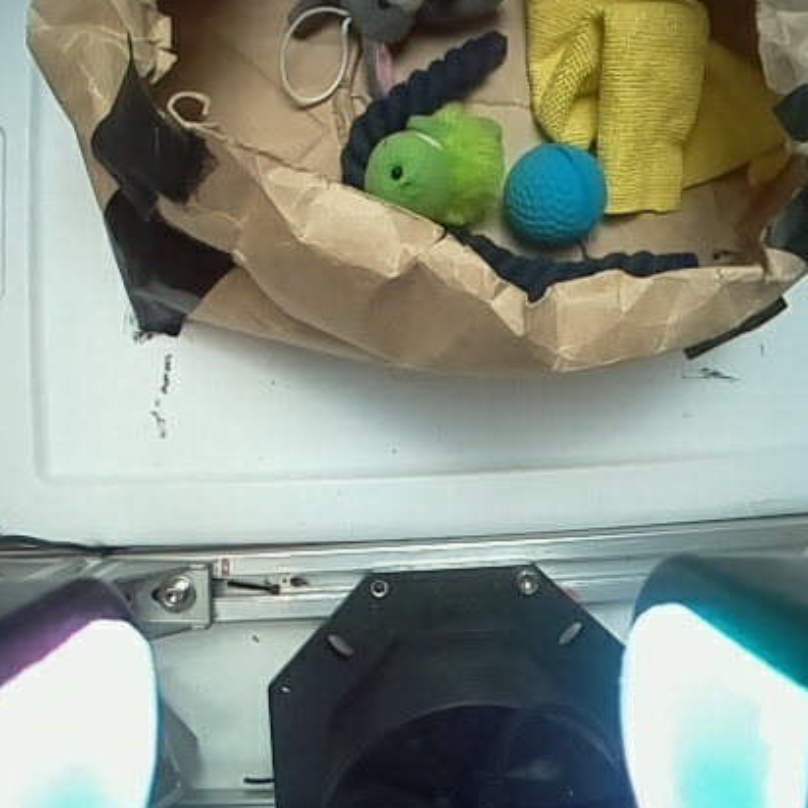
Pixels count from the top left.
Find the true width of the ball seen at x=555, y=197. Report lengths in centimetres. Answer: 4.0 cm
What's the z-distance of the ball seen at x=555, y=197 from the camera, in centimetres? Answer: 25.0 cm
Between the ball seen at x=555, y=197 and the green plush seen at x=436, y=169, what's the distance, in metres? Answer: 0.048 m
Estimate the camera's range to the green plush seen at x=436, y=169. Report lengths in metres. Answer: 0.246 m
